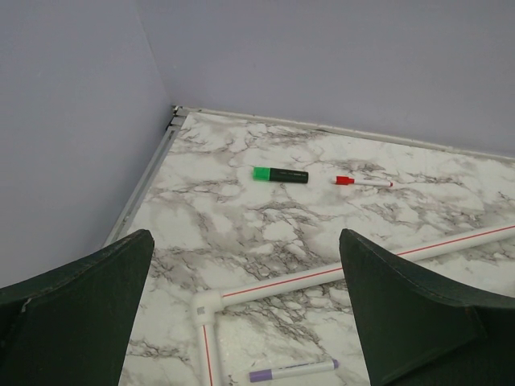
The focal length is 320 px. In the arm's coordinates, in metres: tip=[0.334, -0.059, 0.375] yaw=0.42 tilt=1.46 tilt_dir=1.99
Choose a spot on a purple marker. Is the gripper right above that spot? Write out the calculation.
Purple marker: at (291, 371)
Going straight down, the gripper lands at: (262, 349)
Gap right in the picture ≈ 0.041 m
Gap up in the picture ≈ -0.028 m
Picture right, in the arm's axes = (cos(yaw), sin(yaw)) = (cos(0.42), sin(0.42)) = (0.913, 0.408)
Picture up, in the arm's axes = (-sin(yaw), cos(yaw)) = (-0.408, 0.913)
Move = gap right × picture right + gap up × picture up = 0.041 × (0.913, 0.408) + (-0.028) × (-0.408, 0.913) = (0.049, -0.009) m
Goal = tip + move = (0.334, -0.059) + (0.049, -0.009) = (0.383, -0.068) m
Distance to move = √(0.049² + (-0.009)²) = 0.050 m
Lined up (within 0.02 m)? 0.050 ≥ 0.02, so no
